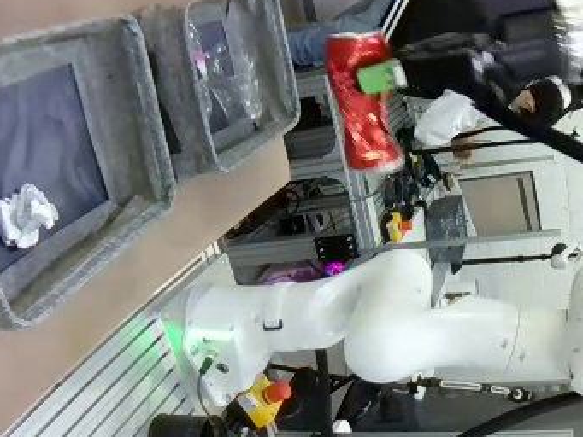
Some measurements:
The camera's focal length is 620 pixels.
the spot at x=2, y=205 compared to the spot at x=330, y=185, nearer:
The spot at x=2, y=205.
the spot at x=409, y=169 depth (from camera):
8.3 ft.
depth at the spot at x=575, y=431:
11.8 ft.
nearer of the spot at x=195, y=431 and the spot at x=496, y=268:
The spot at x=195, y=431.
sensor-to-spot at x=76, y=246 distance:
2.0 ft.
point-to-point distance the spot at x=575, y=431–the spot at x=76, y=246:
12.7 ft.
